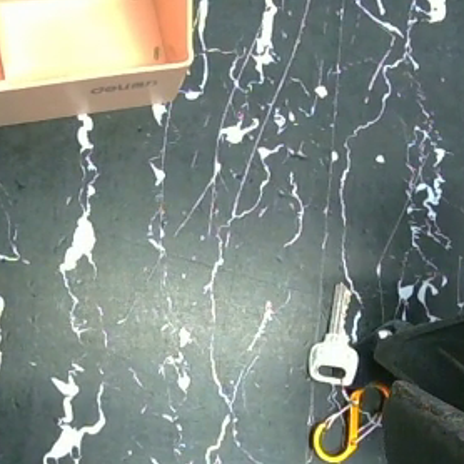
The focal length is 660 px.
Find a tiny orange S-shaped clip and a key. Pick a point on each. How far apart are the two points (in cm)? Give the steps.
Tiny orange S-shaped clip: pixel (322, 428), depth ≈ 33.5 cm
Key: pixel (332, 358), depth ≈ 34.1 cm
Gap across the image ≈ 3.6 cm
Depth gap = 34.1 - 33.5 = 0.6 cm
Total distance = √(gap across the image² + depth gap²) = √(3.6² + 0.6²) = 3.6 cm
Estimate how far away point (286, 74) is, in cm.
35.1
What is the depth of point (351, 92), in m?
0.36
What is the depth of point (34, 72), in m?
0.32
